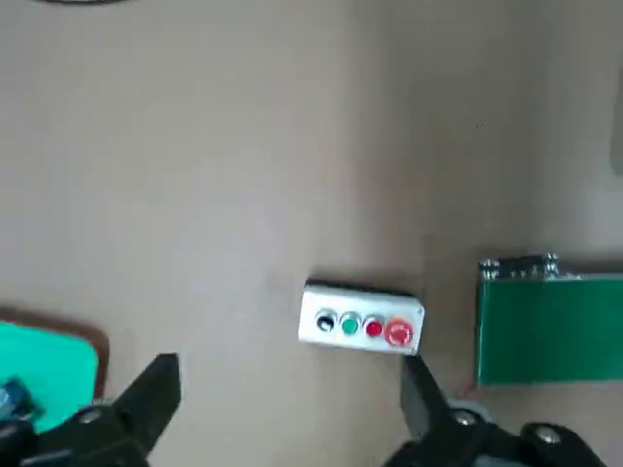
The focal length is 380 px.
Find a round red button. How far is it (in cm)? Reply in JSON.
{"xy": [399, 330], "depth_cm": 50.5}
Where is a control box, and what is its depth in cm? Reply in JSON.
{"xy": [341, 316], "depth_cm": 52.3}
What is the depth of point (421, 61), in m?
0.530
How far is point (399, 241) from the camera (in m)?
0.574
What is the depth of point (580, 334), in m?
0.527
